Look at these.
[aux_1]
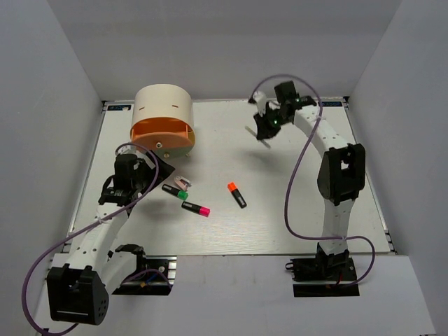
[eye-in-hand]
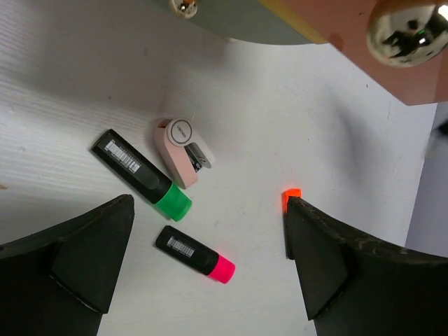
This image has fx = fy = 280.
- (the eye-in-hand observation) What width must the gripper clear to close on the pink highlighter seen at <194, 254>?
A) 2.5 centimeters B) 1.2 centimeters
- A) 2.5 centimeters
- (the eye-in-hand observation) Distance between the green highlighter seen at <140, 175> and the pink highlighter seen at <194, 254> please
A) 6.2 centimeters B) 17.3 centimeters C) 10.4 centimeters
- C) 10.4 centimeters
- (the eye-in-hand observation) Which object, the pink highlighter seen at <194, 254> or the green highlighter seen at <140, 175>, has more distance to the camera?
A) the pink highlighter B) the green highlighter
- A) the pink highlighter
